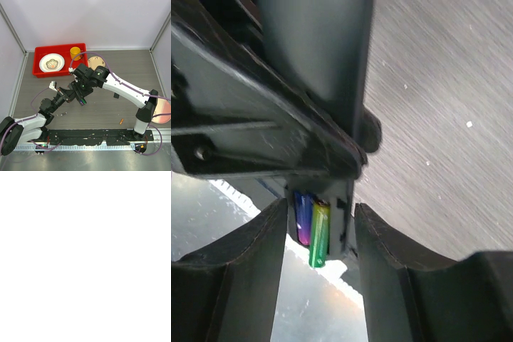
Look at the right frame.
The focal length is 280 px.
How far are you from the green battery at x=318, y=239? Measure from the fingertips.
1.9 centimetres
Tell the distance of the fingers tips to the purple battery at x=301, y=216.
1.2 centimetres
